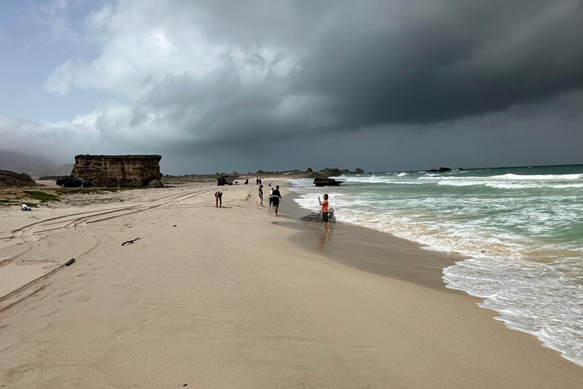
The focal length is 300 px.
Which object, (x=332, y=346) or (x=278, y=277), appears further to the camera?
(x=278, y=277)

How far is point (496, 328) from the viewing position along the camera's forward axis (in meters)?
3.78

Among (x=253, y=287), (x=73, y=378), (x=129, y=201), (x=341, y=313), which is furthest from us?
(x=129, y=201)

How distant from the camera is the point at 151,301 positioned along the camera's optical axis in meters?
4.08

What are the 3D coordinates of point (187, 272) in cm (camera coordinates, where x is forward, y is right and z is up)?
(543, -188, -141)

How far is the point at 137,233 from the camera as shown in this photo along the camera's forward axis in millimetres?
8820

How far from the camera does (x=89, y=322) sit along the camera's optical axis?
3.46 metres

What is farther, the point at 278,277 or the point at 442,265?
the point at 442,265

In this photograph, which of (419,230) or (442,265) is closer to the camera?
(442,265)

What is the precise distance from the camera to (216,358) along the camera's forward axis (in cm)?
284

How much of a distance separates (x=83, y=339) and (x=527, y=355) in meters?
4.69

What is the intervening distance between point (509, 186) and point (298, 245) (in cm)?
3044

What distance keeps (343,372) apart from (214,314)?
5.78 ft

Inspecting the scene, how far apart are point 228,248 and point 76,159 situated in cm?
3927

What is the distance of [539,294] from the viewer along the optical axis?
4906mm

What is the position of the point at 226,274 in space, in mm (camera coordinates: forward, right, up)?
(5430, -1179, -1455)

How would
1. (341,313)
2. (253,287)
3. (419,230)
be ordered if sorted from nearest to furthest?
(341,313) → (253,287) → (419,230)

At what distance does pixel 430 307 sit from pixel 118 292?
15.0 ft

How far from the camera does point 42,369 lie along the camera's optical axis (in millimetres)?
2609

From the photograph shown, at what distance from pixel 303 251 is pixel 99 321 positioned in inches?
205

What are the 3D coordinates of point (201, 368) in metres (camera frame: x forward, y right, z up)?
(2.68, -0.81, -1.55)

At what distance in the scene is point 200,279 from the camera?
5.09 m

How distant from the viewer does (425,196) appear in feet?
80.0
